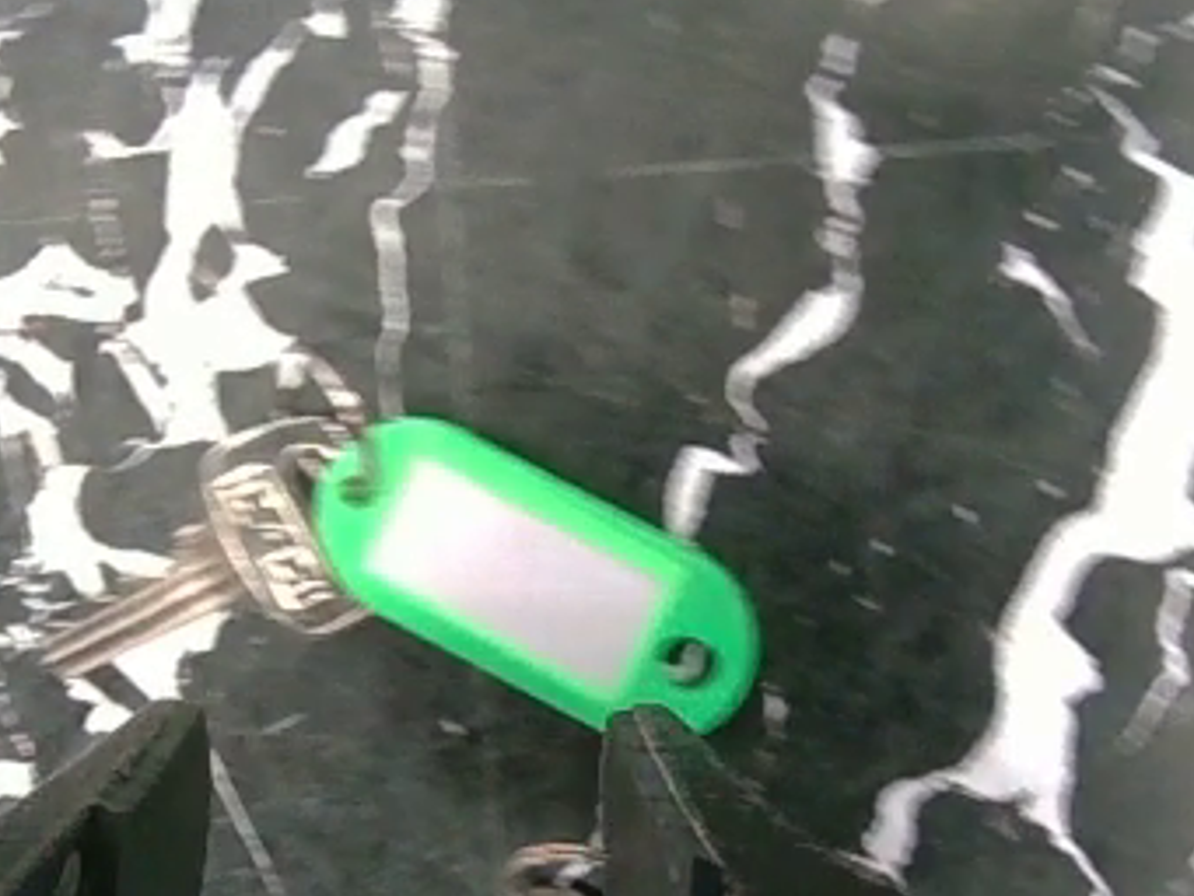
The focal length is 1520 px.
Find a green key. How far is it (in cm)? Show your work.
Location: (488, 554)
Endpoints: (324, 477), (747, 688)
Apparent size = √((747 − 324)² + (688 − 477)²) = 473 px
Real size ≈ 5.0 cm
Distance = focal length × real size / apparent size = 1520 × 5.0 / 473 = 16.1 cm
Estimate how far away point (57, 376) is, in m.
0.178
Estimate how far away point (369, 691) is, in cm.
17.6
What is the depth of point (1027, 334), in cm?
13.9
